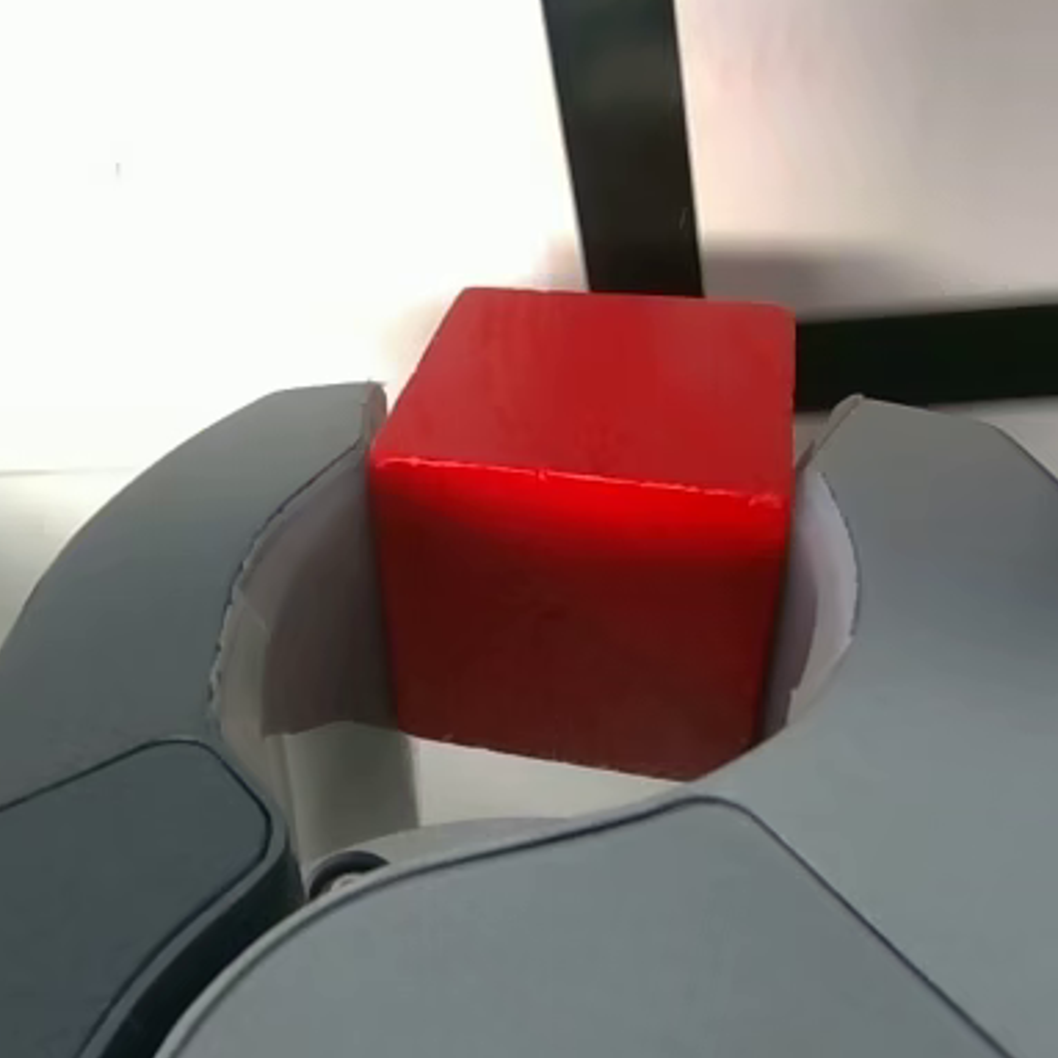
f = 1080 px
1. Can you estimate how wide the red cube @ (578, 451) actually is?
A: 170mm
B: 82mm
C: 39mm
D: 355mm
C
